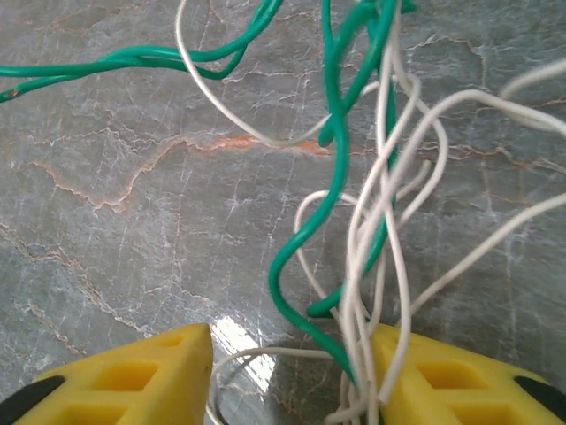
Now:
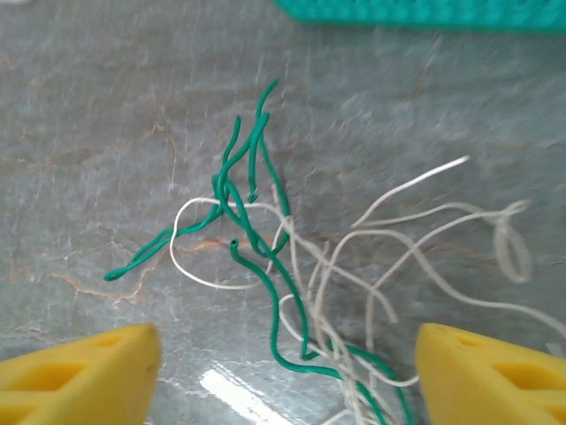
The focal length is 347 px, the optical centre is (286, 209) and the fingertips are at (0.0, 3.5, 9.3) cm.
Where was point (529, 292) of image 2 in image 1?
out of view
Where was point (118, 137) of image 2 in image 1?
out of view
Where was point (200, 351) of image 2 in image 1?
[191, 297]
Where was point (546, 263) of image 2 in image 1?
out of view
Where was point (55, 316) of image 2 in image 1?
[26, 214]
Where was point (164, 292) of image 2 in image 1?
[157, 204]
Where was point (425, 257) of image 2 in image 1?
out of view
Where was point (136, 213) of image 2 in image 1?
[144, 93]
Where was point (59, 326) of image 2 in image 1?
[28, 227]
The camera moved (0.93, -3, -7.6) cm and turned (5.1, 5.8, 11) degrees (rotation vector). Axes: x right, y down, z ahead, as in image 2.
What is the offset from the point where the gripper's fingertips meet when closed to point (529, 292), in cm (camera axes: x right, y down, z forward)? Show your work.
Same point in image 1: out of view, so can't triangulate
Estimated depth ≈ 14.2 cm
Right of the camera ≈ 10.1 cm
Down from the camera ≈ 3.4 cm
Offset = (right, down, depth) - fingertips = (10.1, 3.4, 14.2) - (0.0, 3.5, 9.3) = (10.1, -0.1, 4.9) cm
Would the fingertips close on that exact spot? no
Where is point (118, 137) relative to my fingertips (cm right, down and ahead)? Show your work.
Same point in image 1: out of view, so can't triangulate
Estimated depth ≈ 27.2 cm
Right of the camera = (x - centre x) × depth / focal length = (118 - 286) × 27.2 / 347 = -13.2 cm
Down from the camera = (y - centre y) × depth / focal length = (137 - 209) × 27.2 / 347 = -5.6 cm
Offset = (right, down, depth) - fingertips = (-13.2, -5.6, 27.2) - (0.0, 3.5, 9.3) = (-13.2, -9.1, 17.9) cm
Would the fingertips close on that exact spot? no
